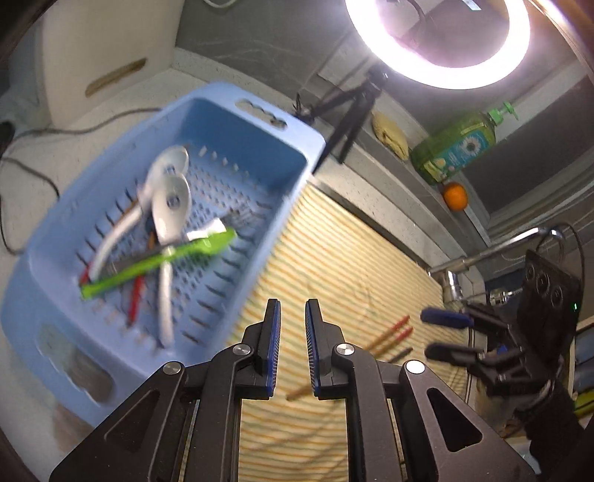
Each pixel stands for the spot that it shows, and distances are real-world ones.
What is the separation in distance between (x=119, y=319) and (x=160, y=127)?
0.201m

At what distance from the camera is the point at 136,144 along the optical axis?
170 mm

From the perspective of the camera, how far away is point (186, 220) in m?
0.231

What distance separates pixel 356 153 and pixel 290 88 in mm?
181

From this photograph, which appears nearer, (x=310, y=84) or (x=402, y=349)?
(x=402, y=349)

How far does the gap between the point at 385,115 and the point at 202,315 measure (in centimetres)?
52.3

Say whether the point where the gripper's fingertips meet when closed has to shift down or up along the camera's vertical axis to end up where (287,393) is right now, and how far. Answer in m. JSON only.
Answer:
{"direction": "down", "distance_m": 0.107}

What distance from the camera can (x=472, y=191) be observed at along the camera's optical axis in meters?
0.532

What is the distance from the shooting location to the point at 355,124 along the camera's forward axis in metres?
0.340

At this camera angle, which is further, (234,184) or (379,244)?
(379,244)

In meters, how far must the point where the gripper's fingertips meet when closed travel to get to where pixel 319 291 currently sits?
0.124

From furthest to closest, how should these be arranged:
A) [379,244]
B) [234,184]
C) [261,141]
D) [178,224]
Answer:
[379,244] > [234,184] > [261,141] > [178,224]

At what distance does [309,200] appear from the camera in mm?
291

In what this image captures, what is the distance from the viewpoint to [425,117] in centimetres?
40.3

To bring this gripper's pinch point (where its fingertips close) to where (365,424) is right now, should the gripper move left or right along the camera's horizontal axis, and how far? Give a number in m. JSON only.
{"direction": "right", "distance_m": 0.019}

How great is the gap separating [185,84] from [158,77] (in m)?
0.065

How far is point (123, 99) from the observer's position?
24.3cm

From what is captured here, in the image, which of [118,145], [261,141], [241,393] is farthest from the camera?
[261,141]

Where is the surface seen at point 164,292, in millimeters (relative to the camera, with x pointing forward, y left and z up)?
(179, 116, -41)

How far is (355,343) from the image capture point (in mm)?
249

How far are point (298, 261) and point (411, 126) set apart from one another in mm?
440

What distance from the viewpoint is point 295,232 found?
26.1 centimetres

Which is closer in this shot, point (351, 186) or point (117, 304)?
point (117, 304)

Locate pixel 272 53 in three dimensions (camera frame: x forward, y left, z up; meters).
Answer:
(0.291, 0.035, 0.336)

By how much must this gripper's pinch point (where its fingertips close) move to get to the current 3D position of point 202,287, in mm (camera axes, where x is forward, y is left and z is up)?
(81, 89, -6)

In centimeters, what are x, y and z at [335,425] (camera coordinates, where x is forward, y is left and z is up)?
(19.1, -4.7, -19.8)

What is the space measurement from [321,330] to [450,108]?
567 mm
